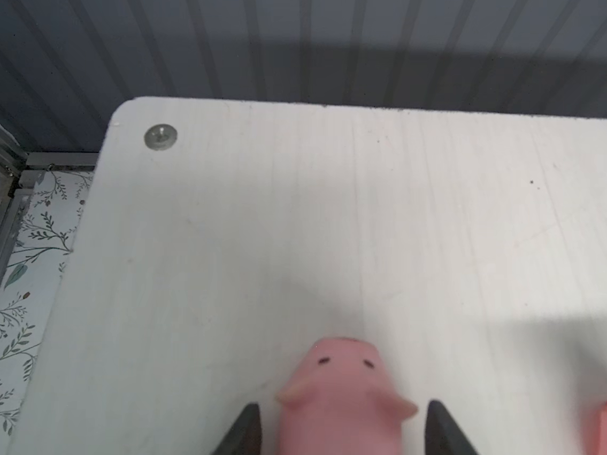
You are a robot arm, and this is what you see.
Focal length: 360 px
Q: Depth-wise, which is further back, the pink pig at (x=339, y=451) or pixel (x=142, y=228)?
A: Pixel (x=142, y=228)
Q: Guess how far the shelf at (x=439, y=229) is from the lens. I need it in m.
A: 0.129 metres
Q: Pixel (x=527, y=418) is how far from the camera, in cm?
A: 10.4 centimetres
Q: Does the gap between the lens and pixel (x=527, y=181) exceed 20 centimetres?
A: No
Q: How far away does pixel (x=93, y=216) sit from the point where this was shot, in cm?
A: 13.2 centimetres
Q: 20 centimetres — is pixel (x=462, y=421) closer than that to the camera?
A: Yes
